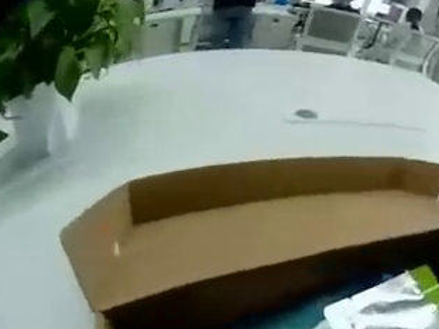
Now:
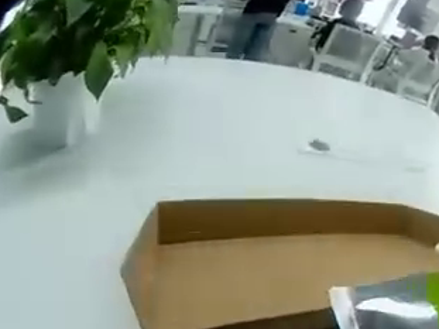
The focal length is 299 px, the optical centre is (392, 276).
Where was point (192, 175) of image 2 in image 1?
[171, 158]
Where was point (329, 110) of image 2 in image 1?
[315, 82]
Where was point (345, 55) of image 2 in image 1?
[330, 37]
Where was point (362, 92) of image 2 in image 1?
[349, 64]
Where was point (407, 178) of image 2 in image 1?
[402, 137]
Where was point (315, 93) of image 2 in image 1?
[297, 69]
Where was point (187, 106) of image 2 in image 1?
[166, 97]
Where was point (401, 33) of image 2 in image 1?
[386, 9]
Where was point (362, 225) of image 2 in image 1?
[353, 181]
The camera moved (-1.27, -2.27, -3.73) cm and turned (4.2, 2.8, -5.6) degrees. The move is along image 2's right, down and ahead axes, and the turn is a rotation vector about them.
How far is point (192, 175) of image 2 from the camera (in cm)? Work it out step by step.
Same point in image 1: (171, 158)
Lens distortion: too large to triangulate
Estimated depth ≈ 30.8 cm
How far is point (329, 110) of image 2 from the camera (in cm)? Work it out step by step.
Same point in image 1: (315, 82)
Lens distortion: too large to triangulate
Estimated depth ≈ 62.7 cm
